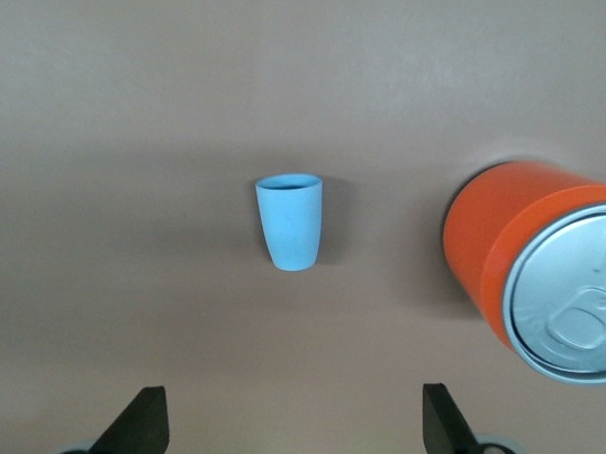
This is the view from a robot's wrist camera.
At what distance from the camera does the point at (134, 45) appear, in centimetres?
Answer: 53.0 cm
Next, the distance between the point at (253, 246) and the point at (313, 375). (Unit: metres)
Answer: 0.213 m
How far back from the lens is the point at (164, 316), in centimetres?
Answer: 63.1 cm
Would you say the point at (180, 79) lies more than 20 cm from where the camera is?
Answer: Yes
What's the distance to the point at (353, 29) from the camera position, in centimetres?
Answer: 49.7 cm
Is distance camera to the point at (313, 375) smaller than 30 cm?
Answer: No
